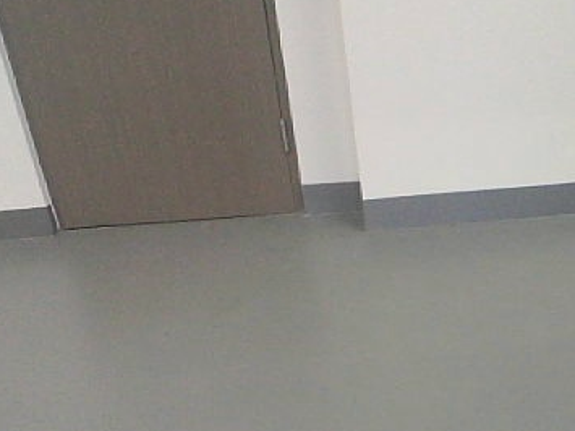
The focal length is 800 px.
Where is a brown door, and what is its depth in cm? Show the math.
Position in the image: (148, 93)
Edges: (22, 97), (283, 77)
Size in the image = √((283 - 22)² + (97 - 77)²) = 262 px
True size ≈ 87.2 cm
Distance = focal length · true size / size in the image = 800 · 87.2 / 262 = 266.3 cm
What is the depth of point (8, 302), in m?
2.371
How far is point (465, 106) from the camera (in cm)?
251.2
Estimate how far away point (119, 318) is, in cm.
220.6
